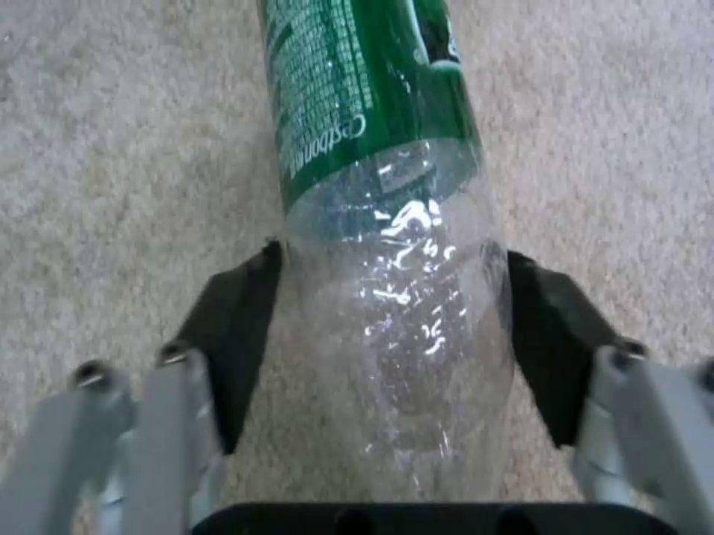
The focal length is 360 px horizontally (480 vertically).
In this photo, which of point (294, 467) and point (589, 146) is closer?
point (294, 467)

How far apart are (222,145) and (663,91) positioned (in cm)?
22.2

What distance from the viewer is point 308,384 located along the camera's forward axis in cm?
12.0

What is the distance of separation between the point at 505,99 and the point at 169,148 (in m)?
0.143

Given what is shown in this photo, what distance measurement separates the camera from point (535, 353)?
0.101m

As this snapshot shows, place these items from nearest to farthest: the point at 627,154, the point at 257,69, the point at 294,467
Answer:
the point at 294,467 → the point at 257,69 → the point at 627,154

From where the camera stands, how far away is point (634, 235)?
0.163 m

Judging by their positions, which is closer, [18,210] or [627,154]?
[18,210]

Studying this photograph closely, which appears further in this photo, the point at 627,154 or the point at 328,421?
the point at 627,154

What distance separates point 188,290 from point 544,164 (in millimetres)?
152

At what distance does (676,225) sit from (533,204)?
76mm

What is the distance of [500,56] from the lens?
0.564ft

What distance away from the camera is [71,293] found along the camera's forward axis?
4.41 inches

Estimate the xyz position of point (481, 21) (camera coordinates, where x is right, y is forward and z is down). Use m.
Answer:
(0.061, 0.175, -0.090)

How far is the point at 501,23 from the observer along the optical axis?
0.581 feet

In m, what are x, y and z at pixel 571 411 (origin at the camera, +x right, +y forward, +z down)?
(0.052, 0.087, 0.026)

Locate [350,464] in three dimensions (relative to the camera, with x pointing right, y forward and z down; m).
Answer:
(-0.002, 0.118, 0.048)

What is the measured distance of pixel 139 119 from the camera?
12.9 centimetres

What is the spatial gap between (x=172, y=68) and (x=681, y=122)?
0.802 ft

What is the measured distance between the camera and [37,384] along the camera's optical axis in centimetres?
10.5

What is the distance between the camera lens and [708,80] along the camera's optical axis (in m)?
0.199

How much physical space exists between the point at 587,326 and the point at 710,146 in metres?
0.173

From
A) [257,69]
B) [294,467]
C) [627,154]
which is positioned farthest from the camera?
[627,154]
